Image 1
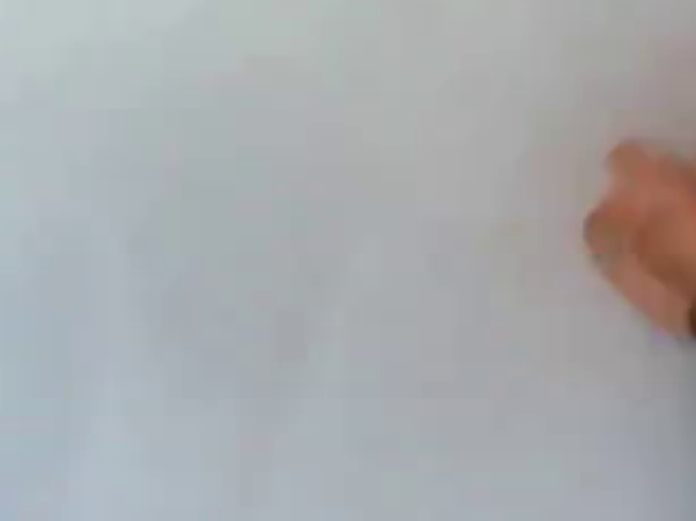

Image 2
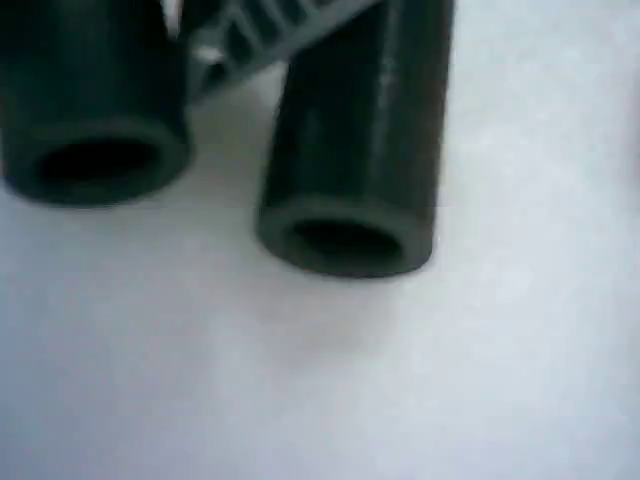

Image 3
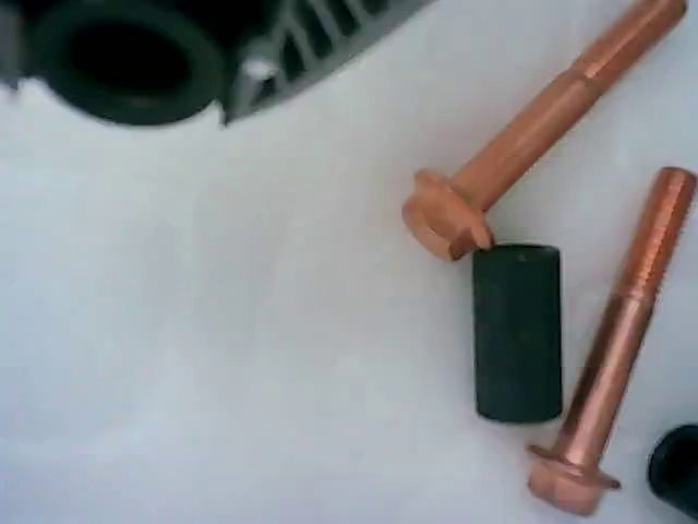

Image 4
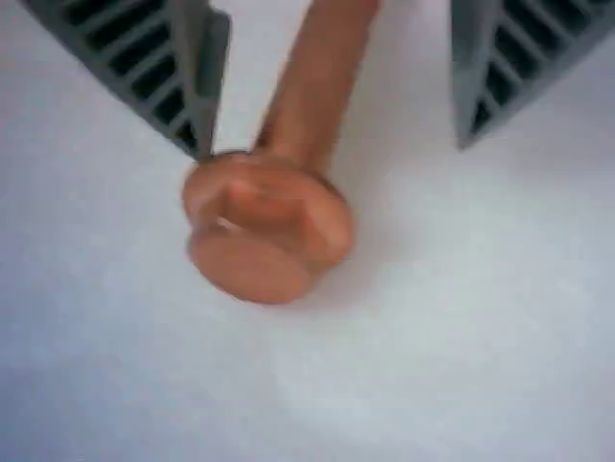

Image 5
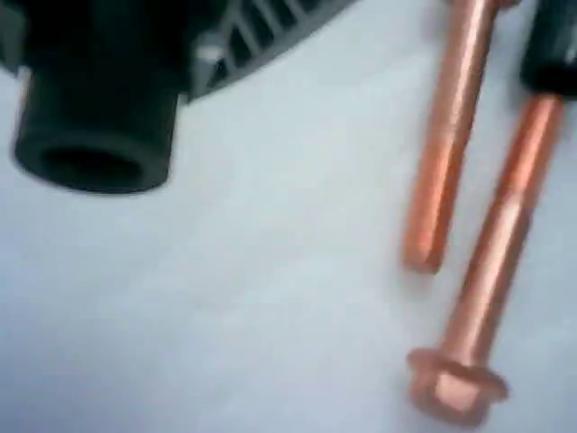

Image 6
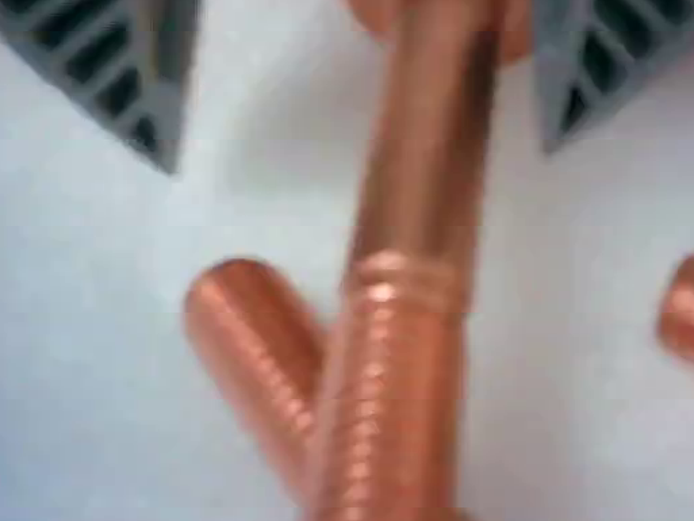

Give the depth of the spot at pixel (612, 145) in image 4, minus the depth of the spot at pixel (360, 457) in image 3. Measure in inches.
-2.7 inches.
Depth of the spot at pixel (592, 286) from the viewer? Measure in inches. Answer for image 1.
8.0 inches.
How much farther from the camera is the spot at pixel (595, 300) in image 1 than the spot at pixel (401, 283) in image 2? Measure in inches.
3.4 inches.
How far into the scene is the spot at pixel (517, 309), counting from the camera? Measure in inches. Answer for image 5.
8.5 inches.
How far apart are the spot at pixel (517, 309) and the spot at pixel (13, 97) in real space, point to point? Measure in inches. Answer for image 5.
10.5 inches.
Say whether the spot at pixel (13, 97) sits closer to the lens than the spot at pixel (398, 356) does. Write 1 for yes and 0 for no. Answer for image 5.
1
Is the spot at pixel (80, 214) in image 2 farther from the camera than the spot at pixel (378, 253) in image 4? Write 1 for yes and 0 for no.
0
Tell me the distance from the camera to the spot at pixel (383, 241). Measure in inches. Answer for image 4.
6.1 inches.
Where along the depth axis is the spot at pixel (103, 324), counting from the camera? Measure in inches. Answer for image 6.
5.7 inches.
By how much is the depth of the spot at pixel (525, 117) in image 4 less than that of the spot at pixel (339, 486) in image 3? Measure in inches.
2.9 inches.
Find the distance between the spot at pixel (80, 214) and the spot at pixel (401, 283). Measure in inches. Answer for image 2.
3.3 inches.
